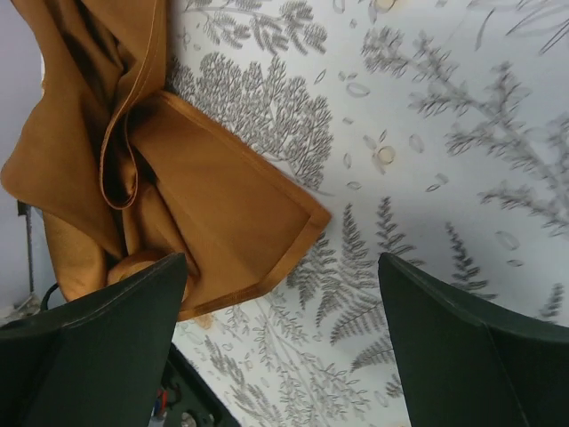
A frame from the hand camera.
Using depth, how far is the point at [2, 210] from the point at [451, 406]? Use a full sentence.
From the point at [2, 210] to the point at [451, 406] it is 58.3 cm.
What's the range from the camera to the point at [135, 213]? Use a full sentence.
The point at [135, 213] is at a depth of 26.3 cm.
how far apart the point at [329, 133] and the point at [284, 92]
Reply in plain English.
Straight-line distance, the point at [329, 133] to the point at [284, 92]: 3.4 cm.
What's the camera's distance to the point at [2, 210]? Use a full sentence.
The camera's distance to the point at [2, 210] comes out to 47.4 cm.
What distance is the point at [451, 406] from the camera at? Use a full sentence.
The point at [451, 406] sits 8.4 cm from the camera.
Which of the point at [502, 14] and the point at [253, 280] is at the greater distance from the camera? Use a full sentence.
In terms of distance to the camera, between the point at [502, 14] and the point at [253, 280] the larger belongs to the point at [253, 280].
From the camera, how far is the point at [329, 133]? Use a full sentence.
The z-distance from the camera to the point at [329, 133] is 17.0 cm.
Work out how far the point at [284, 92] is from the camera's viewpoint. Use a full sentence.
Relative to the camera, the point at [284, 92] sits at a depth of 18.1 cm.
